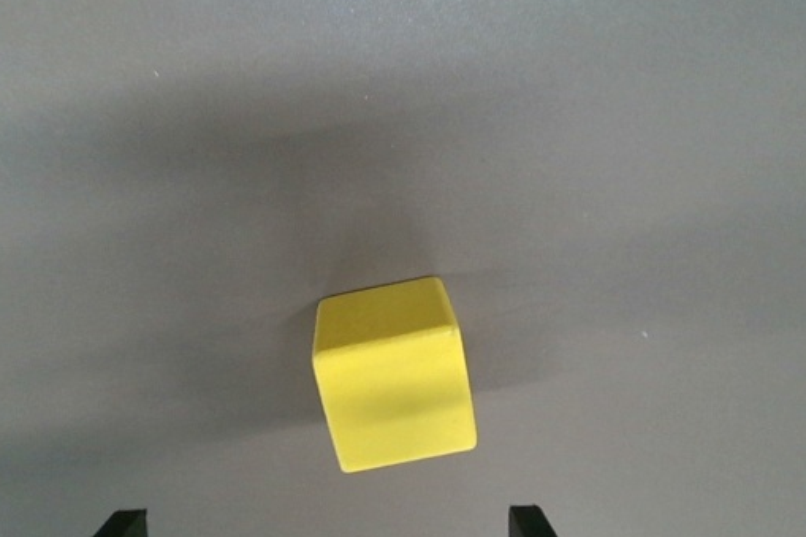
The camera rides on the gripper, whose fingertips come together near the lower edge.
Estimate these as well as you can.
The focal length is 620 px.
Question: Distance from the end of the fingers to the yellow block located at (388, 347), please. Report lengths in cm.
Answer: 5.6 centimetres

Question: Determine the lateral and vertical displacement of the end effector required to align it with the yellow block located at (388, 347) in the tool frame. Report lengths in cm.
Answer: right by 1.7 centimetres and up by 3.9 centimetres

